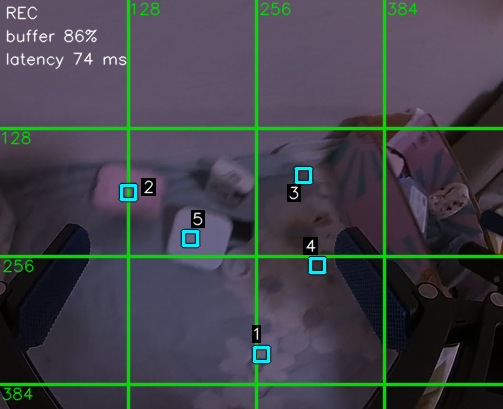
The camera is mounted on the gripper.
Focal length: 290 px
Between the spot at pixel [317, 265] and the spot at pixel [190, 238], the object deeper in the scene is the spot at pixel [317, 265].
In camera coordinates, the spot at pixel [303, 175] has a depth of 43.5 centimetres.
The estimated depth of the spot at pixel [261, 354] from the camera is 32.7 centimetres.
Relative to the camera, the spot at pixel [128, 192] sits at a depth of 31.2 centimetres.
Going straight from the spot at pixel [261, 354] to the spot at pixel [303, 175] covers 25.6 centimetres.
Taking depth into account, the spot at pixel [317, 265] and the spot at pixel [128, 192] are 26.6 centimetres apart.
